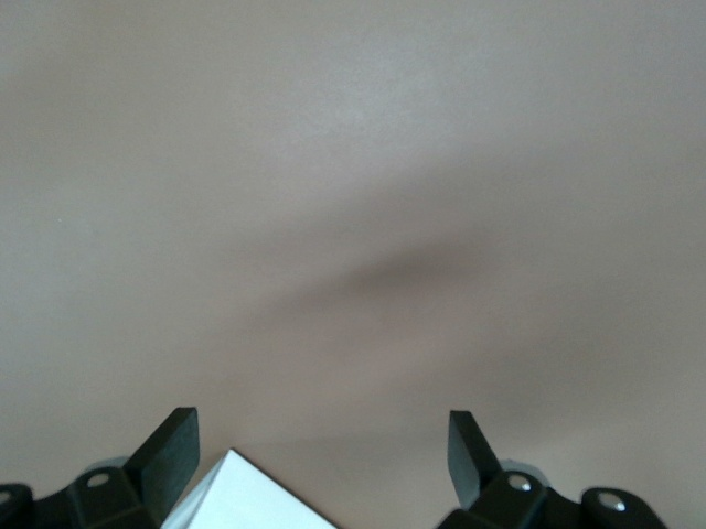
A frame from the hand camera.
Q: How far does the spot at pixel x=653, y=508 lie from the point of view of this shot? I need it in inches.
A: Its depth is about 20.4 in.
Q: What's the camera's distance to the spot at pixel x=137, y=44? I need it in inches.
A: I'd say 16.3 in.
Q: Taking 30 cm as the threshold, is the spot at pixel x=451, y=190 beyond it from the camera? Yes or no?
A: yes
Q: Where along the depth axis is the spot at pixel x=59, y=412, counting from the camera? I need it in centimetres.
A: 54.2 cm or so.
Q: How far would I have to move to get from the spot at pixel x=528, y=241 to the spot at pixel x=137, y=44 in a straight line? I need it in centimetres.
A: roughly 43.7 cm
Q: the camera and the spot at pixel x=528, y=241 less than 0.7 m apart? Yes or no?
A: yes
